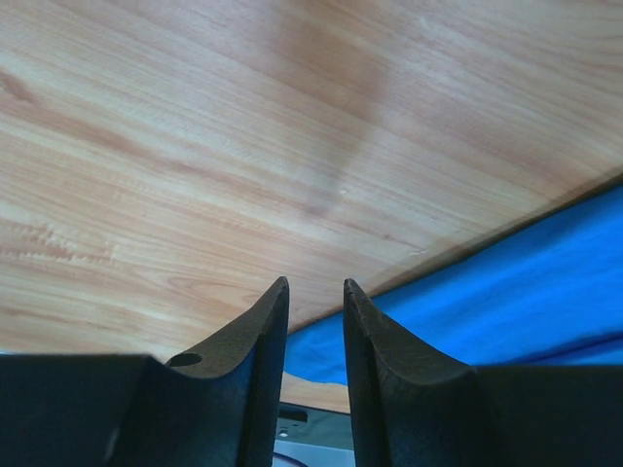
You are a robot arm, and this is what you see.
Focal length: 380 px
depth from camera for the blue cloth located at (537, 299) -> The blue cloth sits about 0.201 m away.
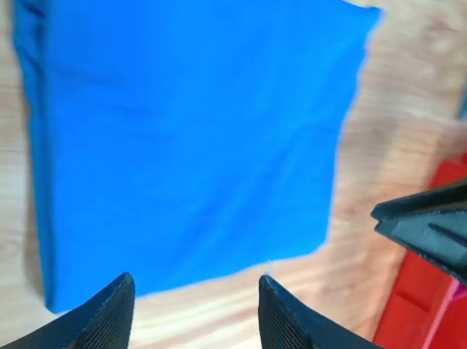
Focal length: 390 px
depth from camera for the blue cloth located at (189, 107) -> The blue cloth located at (189, 107) sits about 0.229 m away.
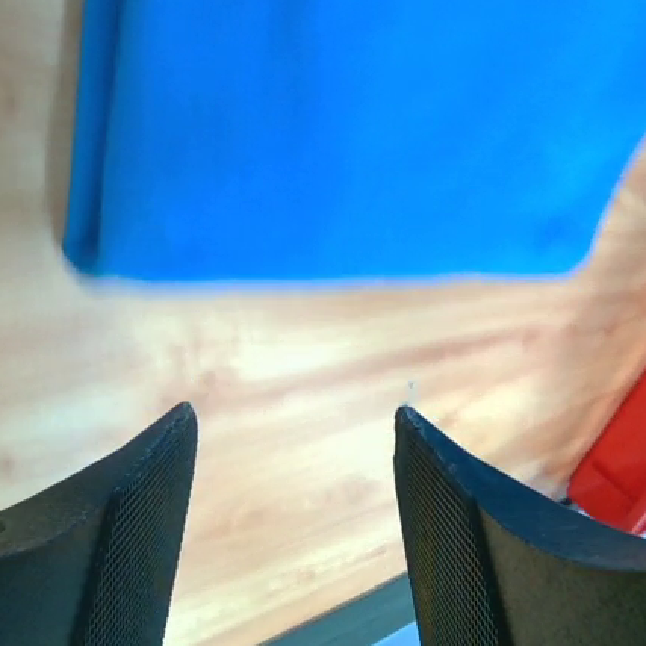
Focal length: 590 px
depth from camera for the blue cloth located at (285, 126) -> The blue cloth sits about 0.152 m away.
